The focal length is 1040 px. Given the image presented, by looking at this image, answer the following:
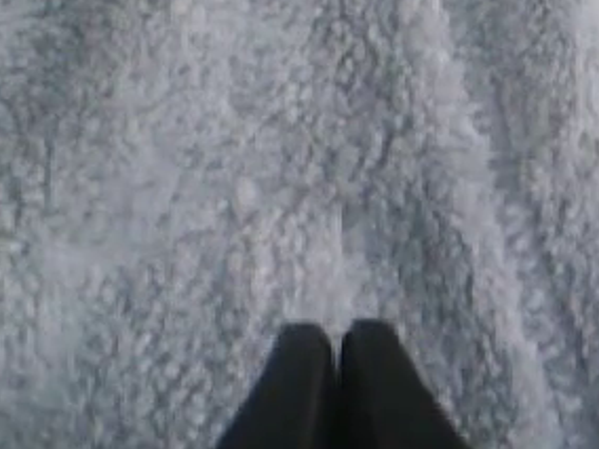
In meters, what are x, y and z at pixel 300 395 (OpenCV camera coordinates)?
(0.000, 0.016, 0.099)

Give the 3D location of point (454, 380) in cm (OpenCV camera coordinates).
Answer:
(2.1, 2.1, 14.4)

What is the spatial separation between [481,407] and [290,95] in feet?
0.17

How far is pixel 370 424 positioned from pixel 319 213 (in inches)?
2.17

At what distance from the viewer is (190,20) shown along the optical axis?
146mm

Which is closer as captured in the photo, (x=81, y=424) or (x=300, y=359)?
(x=300, y=359)

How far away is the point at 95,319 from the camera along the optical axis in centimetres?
14.7

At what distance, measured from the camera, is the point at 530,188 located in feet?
0.47

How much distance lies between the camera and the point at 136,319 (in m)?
0.15

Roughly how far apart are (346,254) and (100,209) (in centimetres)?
3.5

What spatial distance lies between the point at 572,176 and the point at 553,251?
1.1cm

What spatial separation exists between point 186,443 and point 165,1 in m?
0.06

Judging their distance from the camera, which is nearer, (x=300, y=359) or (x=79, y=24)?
(x=300, y=359)

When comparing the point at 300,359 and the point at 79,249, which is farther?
the point at 79,249

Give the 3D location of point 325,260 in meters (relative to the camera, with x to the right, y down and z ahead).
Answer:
(0.004, 0.005, 0.145)

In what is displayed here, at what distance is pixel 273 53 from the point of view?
0.482 feet

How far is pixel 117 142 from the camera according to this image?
0.15m

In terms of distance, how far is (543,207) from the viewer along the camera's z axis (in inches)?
5.60

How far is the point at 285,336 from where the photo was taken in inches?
4.48

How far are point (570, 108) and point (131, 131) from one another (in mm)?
61

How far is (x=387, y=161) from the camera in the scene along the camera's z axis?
5.71 inches
